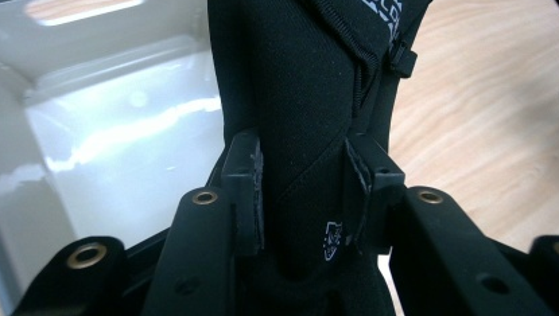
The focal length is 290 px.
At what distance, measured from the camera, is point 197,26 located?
290 mm

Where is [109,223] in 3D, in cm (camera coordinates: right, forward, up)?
(-14.1, 24.3, -5.5)

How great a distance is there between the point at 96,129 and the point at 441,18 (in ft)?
1.427

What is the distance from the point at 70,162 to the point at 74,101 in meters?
0.056

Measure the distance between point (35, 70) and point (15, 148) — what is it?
0.071 m

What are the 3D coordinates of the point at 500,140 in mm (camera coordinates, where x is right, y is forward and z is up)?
(275, 361, 22)

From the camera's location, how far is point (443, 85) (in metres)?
0.361

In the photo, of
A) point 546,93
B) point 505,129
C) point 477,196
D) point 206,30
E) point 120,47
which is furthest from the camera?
point 546,93

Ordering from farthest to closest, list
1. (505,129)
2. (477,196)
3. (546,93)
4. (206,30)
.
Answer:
(546,93) > (505,129) > (477,196) > (206,30)

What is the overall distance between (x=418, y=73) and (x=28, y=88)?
15.96 inches

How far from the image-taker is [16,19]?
0.687 feet

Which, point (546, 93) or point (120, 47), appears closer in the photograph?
point (120, 47)

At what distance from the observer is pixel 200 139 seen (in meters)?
0.276

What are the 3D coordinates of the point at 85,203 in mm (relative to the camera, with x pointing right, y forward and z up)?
(-162, 243, -38)

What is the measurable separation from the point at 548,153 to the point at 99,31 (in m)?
0.528

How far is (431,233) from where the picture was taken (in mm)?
61

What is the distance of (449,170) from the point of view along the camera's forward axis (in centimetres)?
33.2

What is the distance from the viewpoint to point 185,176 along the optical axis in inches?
10.42

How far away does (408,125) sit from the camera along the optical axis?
334mm

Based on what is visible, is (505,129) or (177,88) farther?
(505,129)

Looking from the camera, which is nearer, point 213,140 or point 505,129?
point 213,140

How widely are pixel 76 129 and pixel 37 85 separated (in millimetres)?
54

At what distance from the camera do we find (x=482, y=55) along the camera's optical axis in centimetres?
39.1
